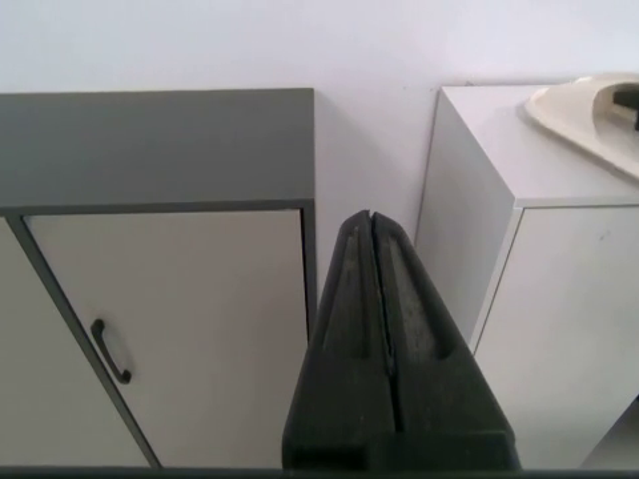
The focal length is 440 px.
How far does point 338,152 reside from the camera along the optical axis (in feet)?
1.951

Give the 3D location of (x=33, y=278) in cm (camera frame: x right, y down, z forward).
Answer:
(-25.7, 3.6, 39.8)

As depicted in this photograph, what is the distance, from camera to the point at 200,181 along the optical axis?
389 millimetres

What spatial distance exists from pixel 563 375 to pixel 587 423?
0.472 ft

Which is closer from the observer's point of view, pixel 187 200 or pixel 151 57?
pixel 187 200

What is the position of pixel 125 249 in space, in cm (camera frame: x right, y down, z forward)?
(-16.6, 0.9, 37.7)

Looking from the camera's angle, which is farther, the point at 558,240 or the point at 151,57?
the point at 151,57

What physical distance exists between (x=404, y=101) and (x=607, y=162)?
0.249 metres

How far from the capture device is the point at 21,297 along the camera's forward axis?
0.410 m

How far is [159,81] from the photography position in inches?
21.10

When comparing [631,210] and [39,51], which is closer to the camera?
[631,210]

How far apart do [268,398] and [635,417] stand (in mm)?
755

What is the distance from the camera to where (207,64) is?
52.3cm

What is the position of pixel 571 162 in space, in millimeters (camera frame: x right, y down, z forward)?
(236, -71, 395)

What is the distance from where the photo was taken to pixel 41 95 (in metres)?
0.536

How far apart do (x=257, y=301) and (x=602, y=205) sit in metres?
0.317

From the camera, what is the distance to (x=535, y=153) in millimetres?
408

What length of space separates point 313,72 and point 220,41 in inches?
4.44

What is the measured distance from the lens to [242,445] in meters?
0.616

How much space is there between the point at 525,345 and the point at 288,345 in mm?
254

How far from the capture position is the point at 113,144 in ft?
1.458
